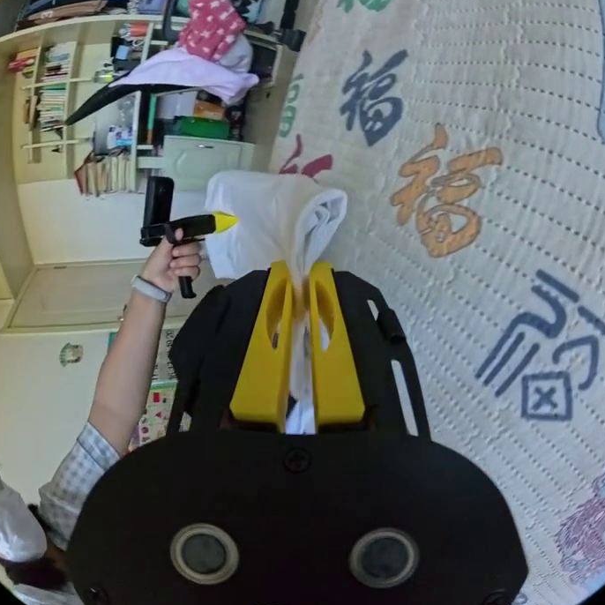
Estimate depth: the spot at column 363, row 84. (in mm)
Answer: About 149 millimeters from the camera.
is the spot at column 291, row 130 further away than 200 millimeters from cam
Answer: Yes
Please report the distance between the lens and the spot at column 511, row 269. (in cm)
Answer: The camera is 9.3 centimeters from the spot at column 511, row 269.
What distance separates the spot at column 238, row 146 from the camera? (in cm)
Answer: 157.0 centimeters, roughly.
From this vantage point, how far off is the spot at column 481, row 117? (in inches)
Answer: Maybe 3.4 inches.
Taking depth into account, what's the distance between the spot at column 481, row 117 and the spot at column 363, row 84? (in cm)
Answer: 11.3 centimeters
